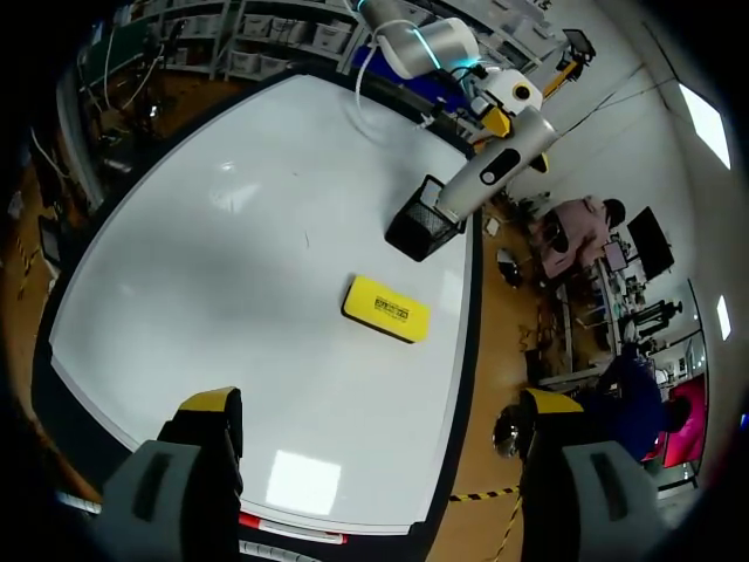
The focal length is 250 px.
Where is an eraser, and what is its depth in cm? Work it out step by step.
Pixel: (386, 309)
Edges: (347, 292), (428, 328)
Size in the image = √((428 - 347)² + (328 - 292)²) = 89 px
Physical size ≈ 11.4 cm
Depth = focal length × physical size / size in the image = 250 × 11.4 / 89 = 32.0 cm
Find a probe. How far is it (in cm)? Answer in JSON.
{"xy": [503, 164], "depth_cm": 22.4}
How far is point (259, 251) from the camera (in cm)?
28.0
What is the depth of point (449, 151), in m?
0.611
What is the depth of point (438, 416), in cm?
29.6
